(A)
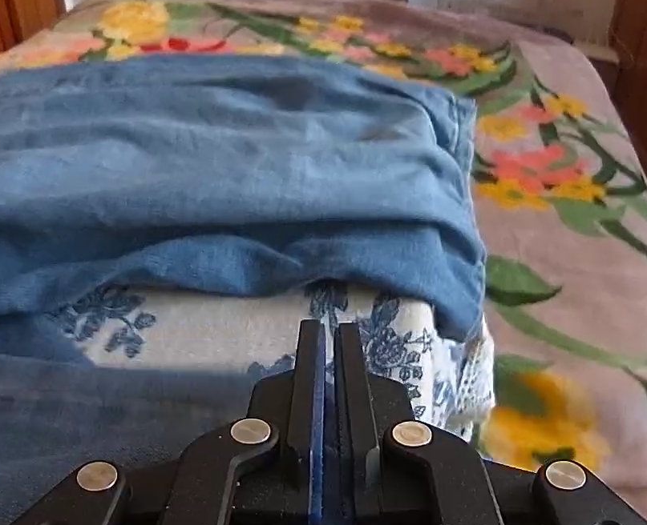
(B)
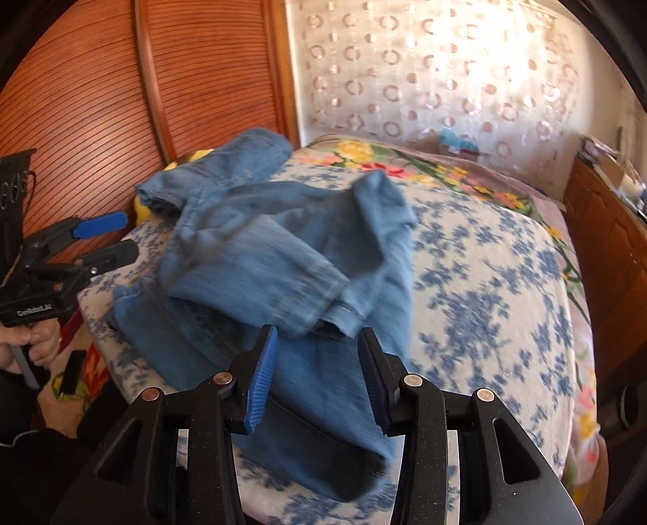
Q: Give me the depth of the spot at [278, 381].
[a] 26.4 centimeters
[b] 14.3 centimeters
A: b
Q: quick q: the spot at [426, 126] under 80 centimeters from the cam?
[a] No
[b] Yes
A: a
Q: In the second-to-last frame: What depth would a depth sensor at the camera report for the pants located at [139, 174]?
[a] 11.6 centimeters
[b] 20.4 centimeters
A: b
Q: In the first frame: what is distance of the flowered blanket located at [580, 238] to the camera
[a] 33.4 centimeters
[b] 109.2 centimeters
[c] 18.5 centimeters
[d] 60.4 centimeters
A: d
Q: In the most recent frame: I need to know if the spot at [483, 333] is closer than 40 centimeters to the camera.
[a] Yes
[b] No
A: a
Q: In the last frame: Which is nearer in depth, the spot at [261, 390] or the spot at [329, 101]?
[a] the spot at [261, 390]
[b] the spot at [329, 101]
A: a
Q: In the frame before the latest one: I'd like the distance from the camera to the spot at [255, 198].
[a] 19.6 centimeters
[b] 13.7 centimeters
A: a
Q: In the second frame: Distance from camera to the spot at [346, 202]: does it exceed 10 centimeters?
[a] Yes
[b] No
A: a
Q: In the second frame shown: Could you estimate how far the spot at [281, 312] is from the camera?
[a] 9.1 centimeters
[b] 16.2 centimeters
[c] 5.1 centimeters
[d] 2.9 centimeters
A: b
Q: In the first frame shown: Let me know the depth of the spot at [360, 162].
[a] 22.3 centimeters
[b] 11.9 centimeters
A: a
